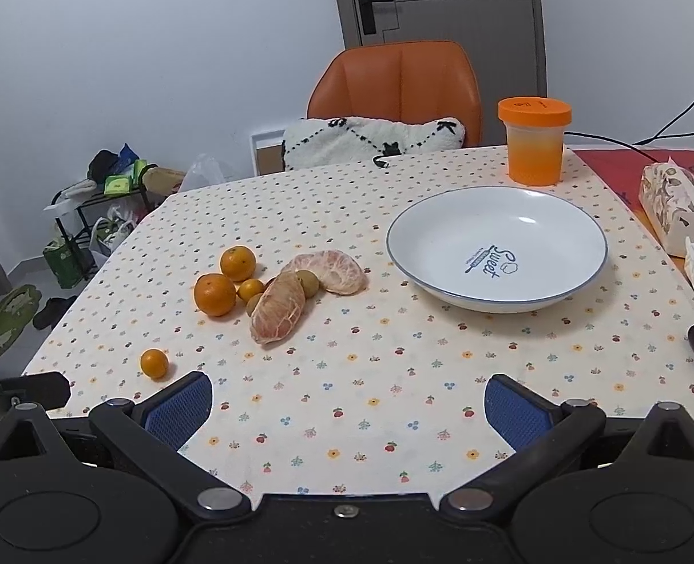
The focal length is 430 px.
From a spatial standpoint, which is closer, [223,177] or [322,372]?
[322,372]

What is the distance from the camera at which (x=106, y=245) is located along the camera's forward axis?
5.594 ft

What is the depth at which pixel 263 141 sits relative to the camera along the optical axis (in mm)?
1846

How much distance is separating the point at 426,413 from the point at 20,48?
8.303ft

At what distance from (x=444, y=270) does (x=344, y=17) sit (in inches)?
62.33

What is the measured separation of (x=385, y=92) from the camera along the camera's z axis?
105.7 cm

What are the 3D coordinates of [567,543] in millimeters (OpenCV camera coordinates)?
(29, 35, 43)

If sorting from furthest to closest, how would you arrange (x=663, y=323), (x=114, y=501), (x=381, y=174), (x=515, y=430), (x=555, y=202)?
(x=381, y=174)
(x=555, y=202)
(x=663, y=323)
(x=515, y=430)
(x=114, y=501)

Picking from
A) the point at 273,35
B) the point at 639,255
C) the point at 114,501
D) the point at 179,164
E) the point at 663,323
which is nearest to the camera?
the point at 114,501

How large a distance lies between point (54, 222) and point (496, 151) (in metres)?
2.444

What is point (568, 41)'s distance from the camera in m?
1.299

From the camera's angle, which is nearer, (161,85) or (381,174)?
(381,174)

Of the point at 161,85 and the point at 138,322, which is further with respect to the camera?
the point at 161,85

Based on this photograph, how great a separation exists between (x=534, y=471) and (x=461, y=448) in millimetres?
202

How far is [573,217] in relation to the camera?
38.5 cm

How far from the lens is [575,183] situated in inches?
20.10

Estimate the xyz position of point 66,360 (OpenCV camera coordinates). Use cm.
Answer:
(-29.8, 8.4, 37.9)

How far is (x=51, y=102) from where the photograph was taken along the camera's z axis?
5.596 ft

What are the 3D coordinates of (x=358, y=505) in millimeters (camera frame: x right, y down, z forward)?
(2, 33, 58)

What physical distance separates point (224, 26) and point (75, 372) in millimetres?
1715

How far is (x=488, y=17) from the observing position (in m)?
1.500

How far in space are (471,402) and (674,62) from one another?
1105 mm

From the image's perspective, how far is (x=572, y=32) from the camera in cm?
125.6
